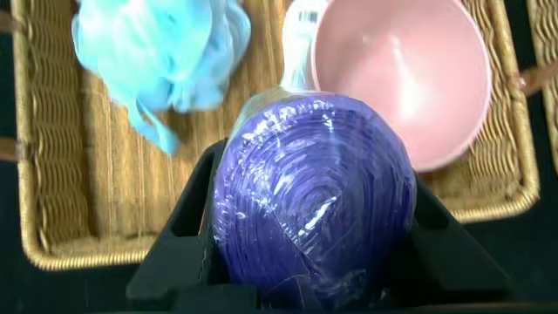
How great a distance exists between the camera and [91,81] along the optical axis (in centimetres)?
28.7

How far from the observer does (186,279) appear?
6.5 cm

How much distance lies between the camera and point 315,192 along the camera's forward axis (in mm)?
70

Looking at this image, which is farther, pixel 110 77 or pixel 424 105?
pixel 424 105

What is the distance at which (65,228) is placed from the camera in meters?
0.24

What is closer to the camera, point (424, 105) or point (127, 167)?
point (424, 105)

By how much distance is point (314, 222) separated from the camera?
0.229 feet

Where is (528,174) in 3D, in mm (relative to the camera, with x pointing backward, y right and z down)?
(-212, 194, 14)

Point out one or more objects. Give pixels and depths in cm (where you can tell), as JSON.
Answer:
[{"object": "light blue mesh bath sponge", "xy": [158, 52]}, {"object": "woven wicker basket", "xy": [52, 217], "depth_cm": 23.3}, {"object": "white bottle", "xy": [300, 35]}, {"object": "pink plastic bowl", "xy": [405, 74], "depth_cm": 26.6}]

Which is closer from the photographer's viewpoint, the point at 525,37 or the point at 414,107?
the point at 414,107

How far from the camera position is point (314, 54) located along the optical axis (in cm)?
19.6

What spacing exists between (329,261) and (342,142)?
0.102 feet

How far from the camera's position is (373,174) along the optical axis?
74mm

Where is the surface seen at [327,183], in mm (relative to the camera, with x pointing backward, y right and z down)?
(-70, 13, 7)

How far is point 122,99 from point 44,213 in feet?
0.37

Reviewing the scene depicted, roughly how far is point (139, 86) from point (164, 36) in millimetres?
44

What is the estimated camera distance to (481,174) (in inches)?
9.95

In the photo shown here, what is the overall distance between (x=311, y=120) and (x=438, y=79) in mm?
237
